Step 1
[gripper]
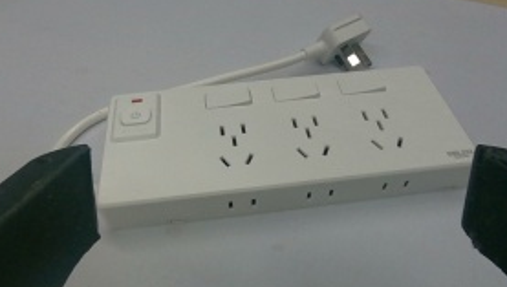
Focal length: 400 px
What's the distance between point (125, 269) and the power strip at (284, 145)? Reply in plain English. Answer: I'd say 110 millimetres.
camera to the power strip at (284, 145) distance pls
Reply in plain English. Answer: 232 millimetres or so.
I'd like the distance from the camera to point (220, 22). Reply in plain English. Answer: Its depth is about 355 millimetres.
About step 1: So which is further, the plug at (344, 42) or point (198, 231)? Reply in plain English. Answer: The plug at (344, 42) is farther.
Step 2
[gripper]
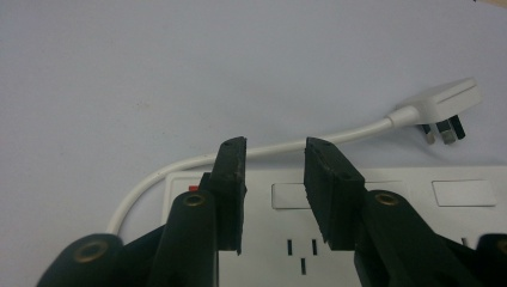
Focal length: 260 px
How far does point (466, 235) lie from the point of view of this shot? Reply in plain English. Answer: Around 131 millimetres.
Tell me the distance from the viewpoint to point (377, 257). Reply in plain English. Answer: Looks like 64 millimetres.
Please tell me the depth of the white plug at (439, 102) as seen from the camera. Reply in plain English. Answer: About 148 millimetres from the camera.
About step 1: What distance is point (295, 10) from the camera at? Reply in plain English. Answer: About 364 millimetres.
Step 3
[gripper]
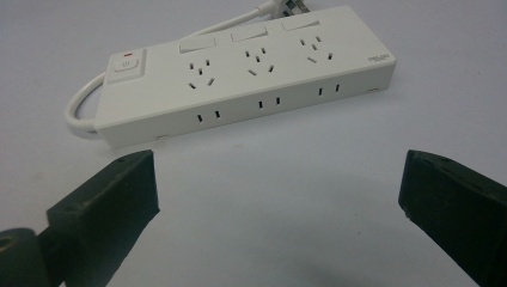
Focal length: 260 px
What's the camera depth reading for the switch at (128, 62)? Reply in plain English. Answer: It's roughly 208 millimetres from the lens.
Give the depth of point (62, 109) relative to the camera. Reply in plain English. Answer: About 226 millimetres from the camera.
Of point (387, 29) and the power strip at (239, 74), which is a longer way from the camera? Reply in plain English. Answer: Point (387, 29) is the more distant one.
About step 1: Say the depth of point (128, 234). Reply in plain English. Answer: Depth: 221 millimetres.
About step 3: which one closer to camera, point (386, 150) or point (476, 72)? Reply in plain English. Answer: Point (386, 150), by the look of it.
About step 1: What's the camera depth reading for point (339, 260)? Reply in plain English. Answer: I'd estimate 213 millimetres.
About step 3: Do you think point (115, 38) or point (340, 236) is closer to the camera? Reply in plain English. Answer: Going with point (340, 236).
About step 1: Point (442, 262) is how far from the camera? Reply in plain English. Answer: 212 millimetres.
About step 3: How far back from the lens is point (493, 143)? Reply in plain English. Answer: Around 159 millimetres.
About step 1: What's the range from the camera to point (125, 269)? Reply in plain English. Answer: Looks like 208 millimetres.
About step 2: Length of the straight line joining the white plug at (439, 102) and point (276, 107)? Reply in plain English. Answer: I get 101 millimetres.
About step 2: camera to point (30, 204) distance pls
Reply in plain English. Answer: Roughly 176 millimetres from the viewpoint.
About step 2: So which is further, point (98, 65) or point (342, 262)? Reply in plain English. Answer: Looks like point (98, 65).
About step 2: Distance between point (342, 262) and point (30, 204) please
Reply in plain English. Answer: I get 202 millimetres.
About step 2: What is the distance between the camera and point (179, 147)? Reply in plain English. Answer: Somewhere near 185 millimetres.
